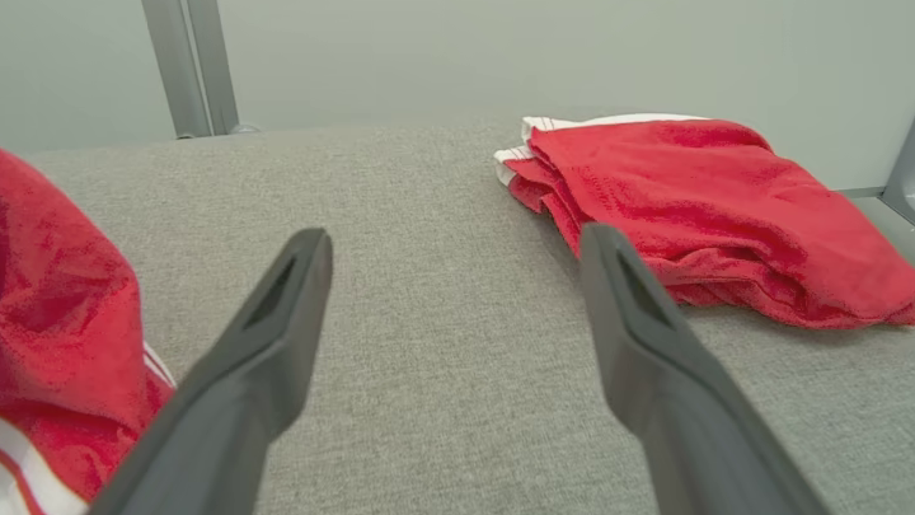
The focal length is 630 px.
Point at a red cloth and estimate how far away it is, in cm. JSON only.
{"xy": [751, 239], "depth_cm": 27.1}
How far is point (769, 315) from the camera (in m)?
0.273
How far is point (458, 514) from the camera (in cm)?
20.5
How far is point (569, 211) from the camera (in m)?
0.301
